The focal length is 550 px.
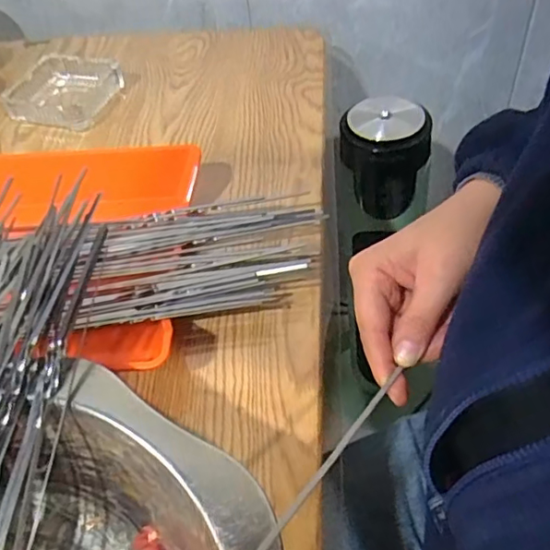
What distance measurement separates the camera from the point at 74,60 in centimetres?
67.7

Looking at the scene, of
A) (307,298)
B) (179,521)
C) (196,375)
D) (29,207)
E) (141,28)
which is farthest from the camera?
(141,28)

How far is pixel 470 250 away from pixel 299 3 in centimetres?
60.9

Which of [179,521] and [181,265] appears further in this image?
[181,265]

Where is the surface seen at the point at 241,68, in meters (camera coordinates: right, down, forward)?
(-0.043, -0.264, 0.708)

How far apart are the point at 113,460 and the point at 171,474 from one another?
54mm

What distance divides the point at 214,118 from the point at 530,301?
474mm

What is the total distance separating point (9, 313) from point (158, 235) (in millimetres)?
158

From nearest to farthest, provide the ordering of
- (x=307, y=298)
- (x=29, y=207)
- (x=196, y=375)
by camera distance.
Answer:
1. (x=196, y=375)
2. (x=307, y=298)
3. (x=29, y=207)

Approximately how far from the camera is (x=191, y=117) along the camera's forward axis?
2.106 ft

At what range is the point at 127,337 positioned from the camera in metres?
0.44

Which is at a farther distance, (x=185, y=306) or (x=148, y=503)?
(x=185, y=306)

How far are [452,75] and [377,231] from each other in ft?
0.98

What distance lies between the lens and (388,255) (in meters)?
0.34

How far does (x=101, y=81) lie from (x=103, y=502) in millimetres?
474

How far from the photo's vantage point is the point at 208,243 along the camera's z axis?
46.9 centimetres

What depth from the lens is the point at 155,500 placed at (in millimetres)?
321

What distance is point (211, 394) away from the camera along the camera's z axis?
0.41m

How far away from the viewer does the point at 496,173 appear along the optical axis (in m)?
0.35

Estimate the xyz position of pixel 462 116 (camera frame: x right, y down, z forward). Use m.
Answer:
(0.320, -0.269, 0.925)

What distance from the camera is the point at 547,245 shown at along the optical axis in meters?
0.25

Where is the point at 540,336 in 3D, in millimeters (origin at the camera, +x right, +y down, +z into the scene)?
(116, 27, 237)

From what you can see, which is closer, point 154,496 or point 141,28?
point 154,496
